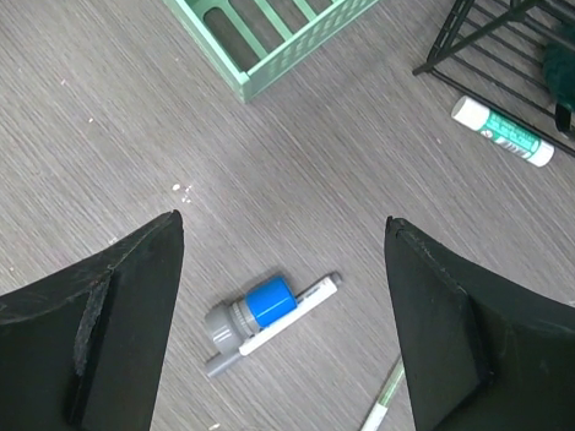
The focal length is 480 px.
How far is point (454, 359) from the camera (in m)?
0.086
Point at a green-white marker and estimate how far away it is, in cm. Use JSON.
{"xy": [378, 414], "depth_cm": 36.6}
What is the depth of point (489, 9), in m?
0.372
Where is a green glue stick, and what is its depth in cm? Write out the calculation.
Position in the image: (470, 114)
Opposite edges: (456, 105), (549, 158)
Size in the image = √((549 − 456)² + (158 − 105)²) = 107 px
True size ≈ 8.2 cm
Distance = focal length × true size / size in the image = 480 × 8.2 / 107 = 36.8 cm
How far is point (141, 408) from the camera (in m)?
0.109
